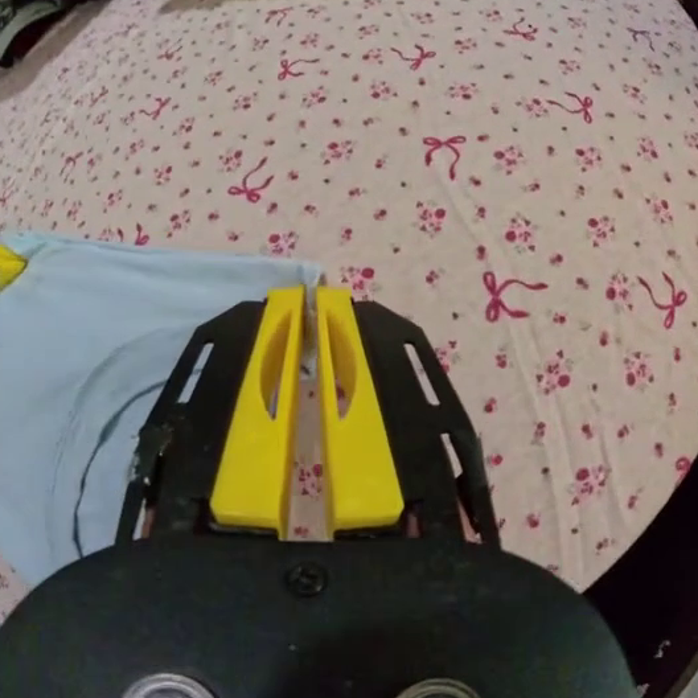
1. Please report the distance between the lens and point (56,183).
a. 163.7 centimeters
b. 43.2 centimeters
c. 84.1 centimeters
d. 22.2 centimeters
d
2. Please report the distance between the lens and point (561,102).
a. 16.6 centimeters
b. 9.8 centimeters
a
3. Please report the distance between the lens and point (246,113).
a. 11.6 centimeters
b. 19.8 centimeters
b
